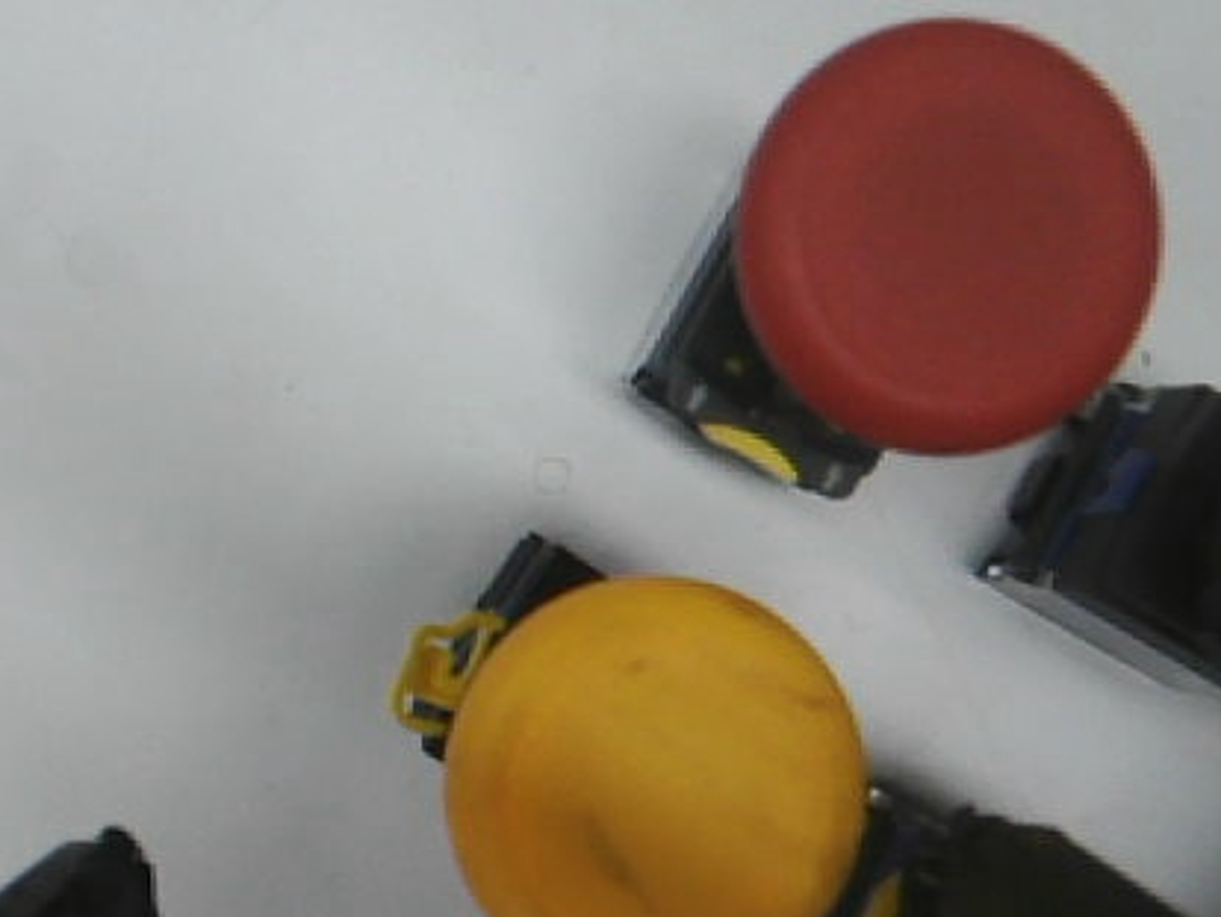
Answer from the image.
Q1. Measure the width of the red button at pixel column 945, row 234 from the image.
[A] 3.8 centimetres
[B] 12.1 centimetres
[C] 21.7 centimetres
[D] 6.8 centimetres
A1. [A] 3.8 centimetres

